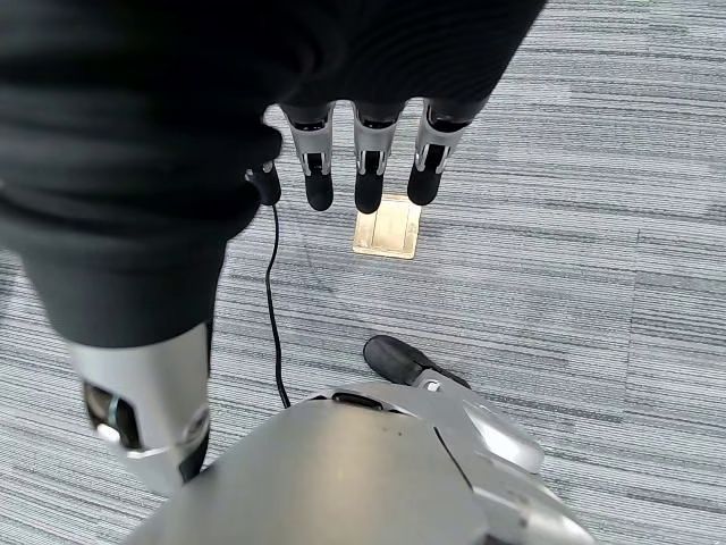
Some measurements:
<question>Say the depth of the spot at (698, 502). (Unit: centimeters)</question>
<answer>Depth: 50 centimeters.</answer>
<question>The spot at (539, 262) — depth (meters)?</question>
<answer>Maybe 0.55 meters.</answer>
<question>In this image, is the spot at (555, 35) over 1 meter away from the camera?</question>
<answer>No</answer>
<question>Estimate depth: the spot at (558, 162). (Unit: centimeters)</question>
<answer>Roughly 57 centimeters from the viewpoint.</answer>
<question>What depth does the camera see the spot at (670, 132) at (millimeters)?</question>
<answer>It's roughly 552 millimeters from the lens.</answer>
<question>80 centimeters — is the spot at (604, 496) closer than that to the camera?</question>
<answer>Yes</answer>
